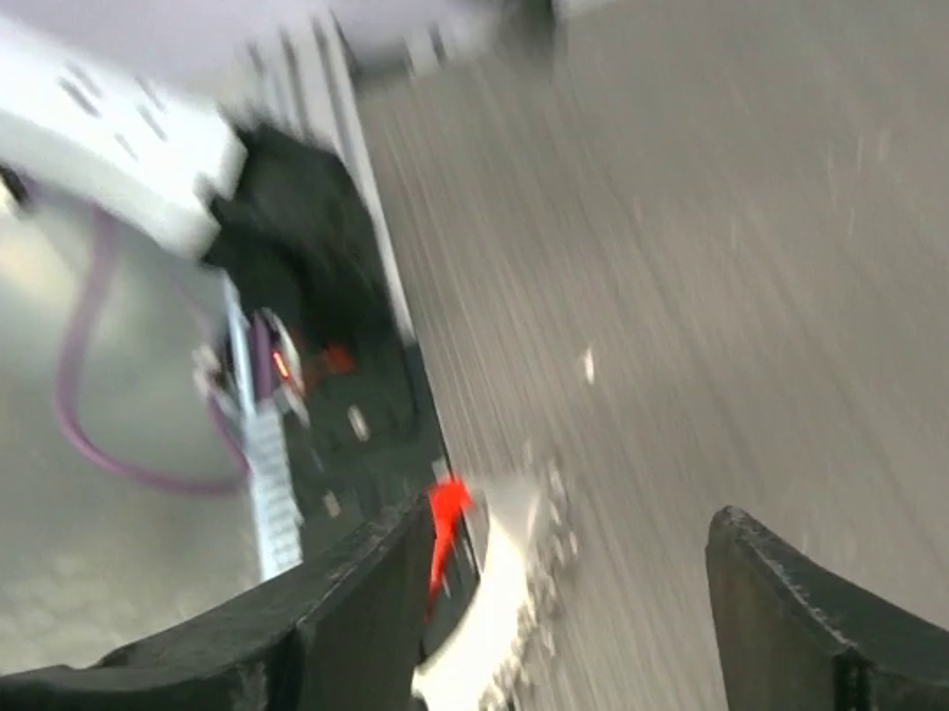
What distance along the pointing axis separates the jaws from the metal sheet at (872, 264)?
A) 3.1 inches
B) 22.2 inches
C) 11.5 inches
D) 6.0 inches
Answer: C
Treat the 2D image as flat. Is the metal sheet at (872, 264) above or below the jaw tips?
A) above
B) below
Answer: A
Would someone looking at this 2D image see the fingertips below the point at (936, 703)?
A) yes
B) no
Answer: B
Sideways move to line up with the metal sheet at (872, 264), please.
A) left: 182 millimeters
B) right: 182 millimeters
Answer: B
